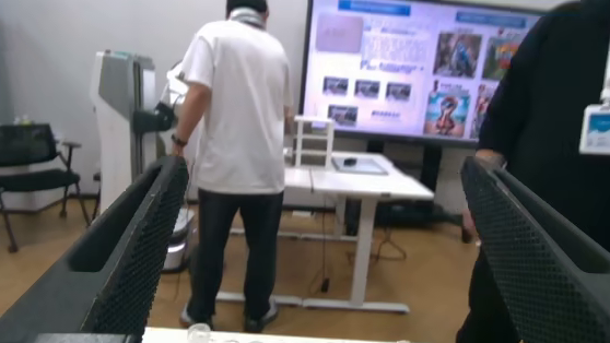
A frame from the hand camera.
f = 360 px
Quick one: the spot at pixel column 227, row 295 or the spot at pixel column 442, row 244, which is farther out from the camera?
the spot at pixel column 442, row 244

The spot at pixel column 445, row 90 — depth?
3.05 m

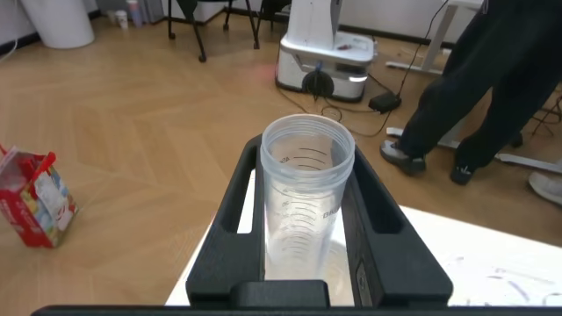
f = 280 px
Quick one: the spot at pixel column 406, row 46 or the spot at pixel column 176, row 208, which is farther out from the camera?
the spot at pixel column 406, row 46

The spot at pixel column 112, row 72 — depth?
1.90 m

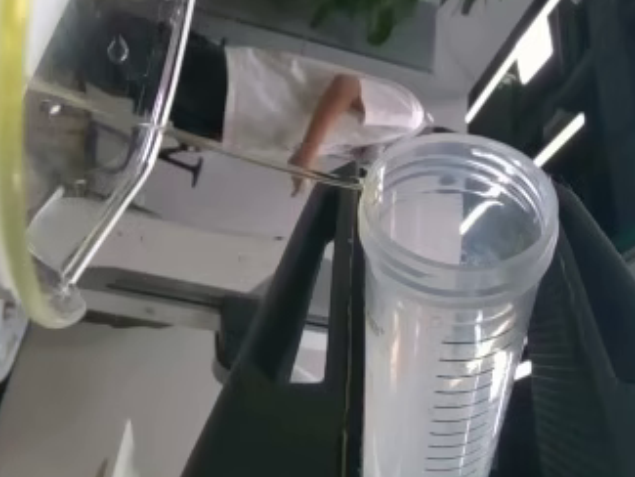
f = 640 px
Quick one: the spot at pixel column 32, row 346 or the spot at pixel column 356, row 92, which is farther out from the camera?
the spot at pixel column 32, row 346

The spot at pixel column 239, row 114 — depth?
2.15 m

